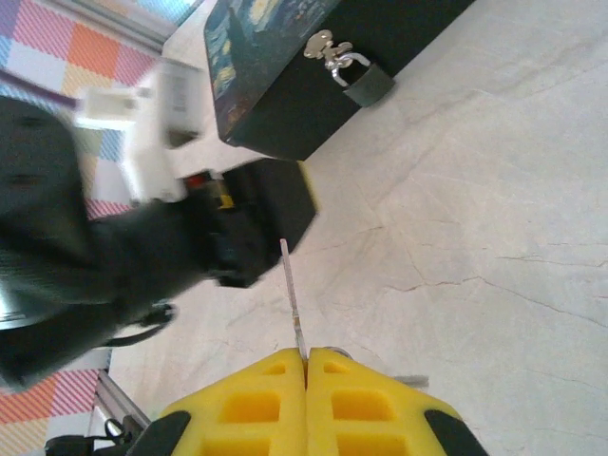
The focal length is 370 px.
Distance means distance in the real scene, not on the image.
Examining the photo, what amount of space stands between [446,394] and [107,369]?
2.516 feet

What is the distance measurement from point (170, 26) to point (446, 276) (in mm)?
814

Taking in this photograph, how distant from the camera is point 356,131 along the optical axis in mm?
323

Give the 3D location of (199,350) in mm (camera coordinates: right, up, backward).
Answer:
(-125, -151, -467)

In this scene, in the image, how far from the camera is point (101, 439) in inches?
21.16

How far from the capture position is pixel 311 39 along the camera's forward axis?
25.4 centimetres

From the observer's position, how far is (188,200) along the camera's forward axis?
0.202 m

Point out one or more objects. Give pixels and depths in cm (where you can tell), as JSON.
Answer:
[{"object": "key", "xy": [291, 285]}, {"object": "padlock", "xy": [366, 85], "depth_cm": 28.7}]

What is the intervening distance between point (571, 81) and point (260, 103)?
0.202m

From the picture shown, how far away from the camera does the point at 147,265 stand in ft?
0.594

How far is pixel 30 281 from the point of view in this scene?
4.64 inches

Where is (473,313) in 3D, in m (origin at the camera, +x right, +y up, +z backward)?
(0.105, -0.051, -0.224)

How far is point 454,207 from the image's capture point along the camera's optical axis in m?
0.245

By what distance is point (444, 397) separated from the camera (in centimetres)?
22.9

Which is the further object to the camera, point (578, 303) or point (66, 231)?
point (578, 303)

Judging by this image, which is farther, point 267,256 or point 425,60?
point 425,60

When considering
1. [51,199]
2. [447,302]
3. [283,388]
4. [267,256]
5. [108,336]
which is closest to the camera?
[283,388]

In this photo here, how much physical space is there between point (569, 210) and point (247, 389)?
20.1cm
